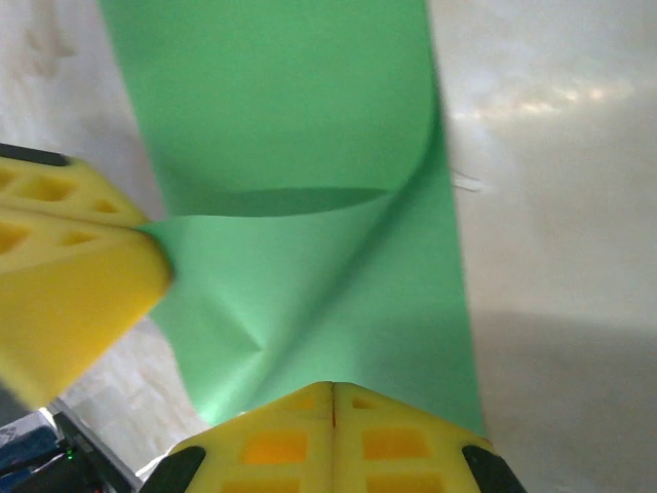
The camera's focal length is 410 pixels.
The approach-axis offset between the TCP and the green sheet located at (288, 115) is 2.0 centimetres.
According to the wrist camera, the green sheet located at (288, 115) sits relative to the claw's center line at 6.1 centimetres up.
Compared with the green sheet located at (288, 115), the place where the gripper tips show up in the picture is lower.
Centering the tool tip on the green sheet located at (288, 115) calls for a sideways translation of 0.9 centimetres left.
